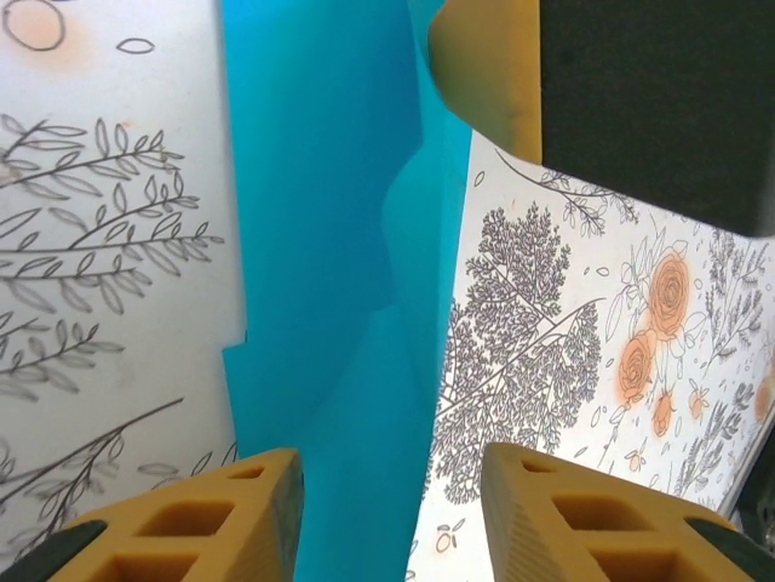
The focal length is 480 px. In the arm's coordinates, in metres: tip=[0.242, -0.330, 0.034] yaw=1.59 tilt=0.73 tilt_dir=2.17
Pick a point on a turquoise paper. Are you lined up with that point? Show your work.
Turquoise paper: pixel (351, 152)
Spot straight below the gripper: (332, 434)
Error right in the picture ≈ 0.006 m
Error up in the picture ≈ 0.065 m
Picture right, in the arm's axes = (cos(yaw), sin(yaw)) = (cos(1.59), sin(1.59)) = (-0.019, 1.000)
Picture up, in the arm's axes = (-sin(yaw), cos(yaw)) = (-1.000, -0.019)
Move = error right × picture right + error up × picture up = 0.006 × (-0.019, 1.000) + 0.065 × (-1.000, -0.019) = (-0.065, 0.005) m
Goal = tip + move = (0.242, -0.330) + (-0.065, 0.005) = (0.177, -0.325) m
Distance to move = √((-0.065)² + 0.005²) = 0.065 m
Lined up (within 0.02 m)? 0.065 ≥ 0.02, so no
